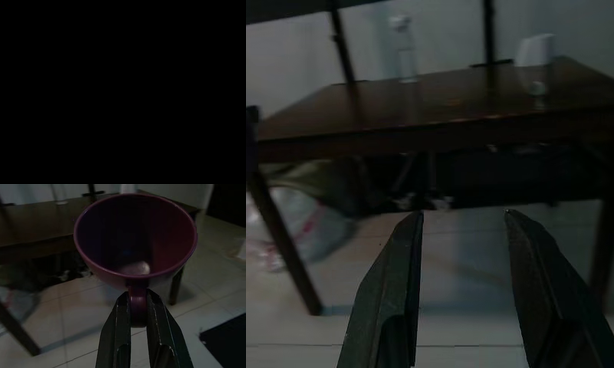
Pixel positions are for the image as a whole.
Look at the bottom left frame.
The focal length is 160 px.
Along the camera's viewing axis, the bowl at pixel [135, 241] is 15.2 cm out.
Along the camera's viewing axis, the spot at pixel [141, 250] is 15.9 cm out.
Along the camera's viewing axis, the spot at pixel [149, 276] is 9.3 cm out.
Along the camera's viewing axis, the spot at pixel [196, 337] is 90.7 cm out.
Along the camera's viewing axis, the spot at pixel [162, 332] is 7.0 cm out.
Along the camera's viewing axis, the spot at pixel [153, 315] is 8.0 cm out.
